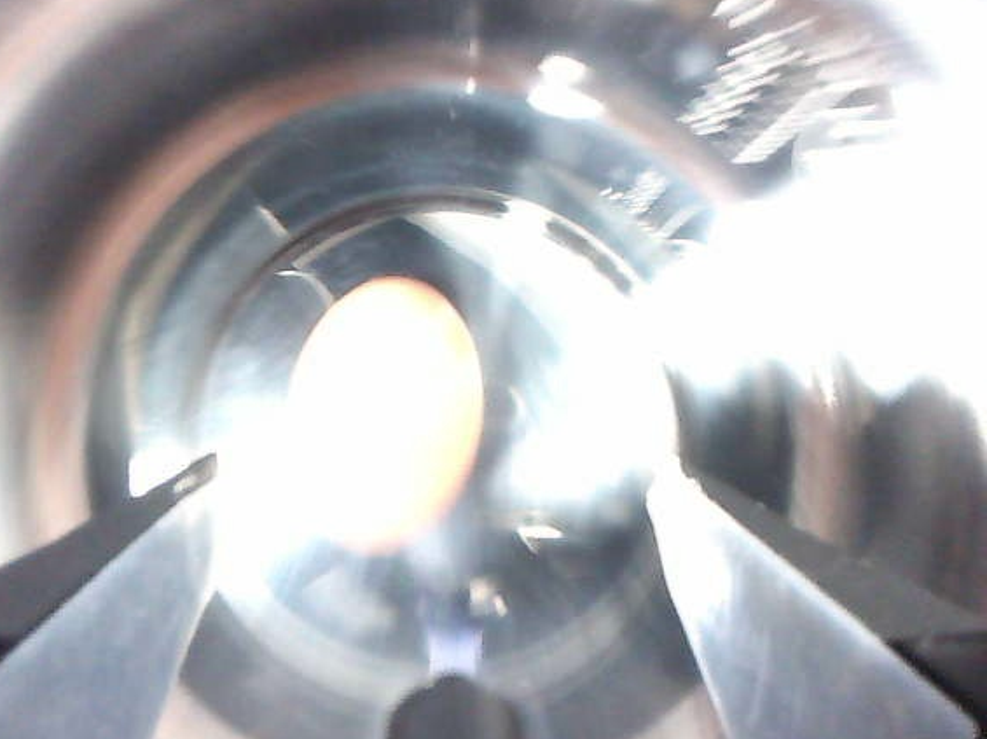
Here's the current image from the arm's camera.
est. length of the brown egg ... 57 millimetres
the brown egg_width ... 39 millimetres
